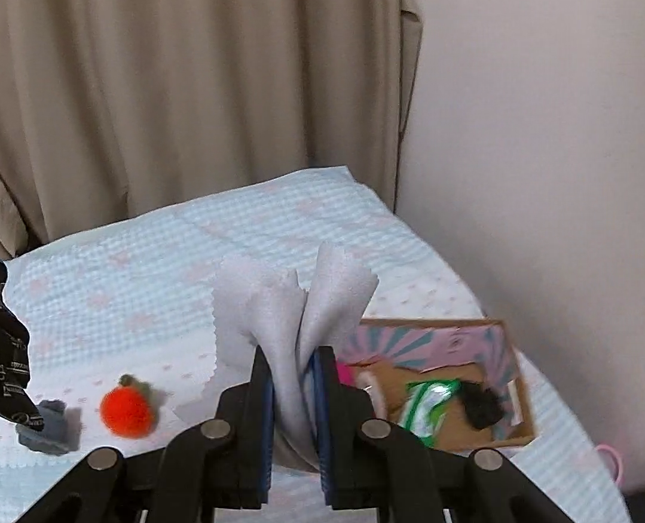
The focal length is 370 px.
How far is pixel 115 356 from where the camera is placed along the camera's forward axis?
1.695 feet

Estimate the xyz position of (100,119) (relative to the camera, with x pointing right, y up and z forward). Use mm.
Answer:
(-516, 341, 701)

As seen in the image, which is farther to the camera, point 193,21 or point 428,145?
point 428,145

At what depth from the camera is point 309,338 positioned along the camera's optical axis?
0.374 ft

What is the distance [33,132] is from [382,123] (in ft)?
2.729

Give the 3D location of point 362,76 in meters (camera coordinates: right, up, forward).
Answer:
(0.107, 0.457, 0.825)

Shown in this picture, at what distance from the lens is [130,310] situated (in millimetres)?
581

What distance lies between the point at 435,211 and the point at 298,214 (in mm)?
343

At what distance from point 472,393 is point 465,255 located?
433 mm

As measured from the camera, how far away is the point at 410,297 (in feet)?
1.986

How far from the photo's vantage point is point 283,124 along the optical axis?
0.846 meters

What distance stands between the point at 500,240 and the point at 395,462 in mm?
712

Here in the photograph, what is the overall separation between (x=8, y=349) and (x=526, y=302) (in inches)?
30.10

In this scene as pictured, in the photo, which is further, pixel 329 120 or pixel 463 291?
pixel 329 120

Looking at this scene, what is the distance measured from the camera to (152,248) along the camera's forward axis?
0.666 metres

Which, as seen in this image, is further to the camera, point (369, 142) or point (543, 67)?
point (369, 142)

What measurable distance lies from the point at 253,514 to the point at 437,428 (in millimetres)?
242

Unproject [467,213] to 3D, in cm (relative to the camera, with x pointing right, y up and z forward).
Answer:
(31.7, 10.4, 75.3)

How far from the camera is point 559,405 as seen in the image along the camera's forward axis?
1.434 ft

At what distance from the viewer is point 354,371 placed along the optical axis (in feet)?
1.562

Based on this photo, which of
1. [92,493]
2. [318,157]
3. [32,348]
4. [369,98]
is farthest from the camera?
[318,157]

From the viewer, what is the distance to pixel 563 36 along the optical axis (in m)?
0.387

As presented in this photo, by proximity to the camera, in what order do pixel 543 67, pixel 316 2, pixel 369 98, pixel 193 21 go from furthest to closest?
pixel 369 98 > pixel 316 2 > pixel 193 21 > pixel 543 67
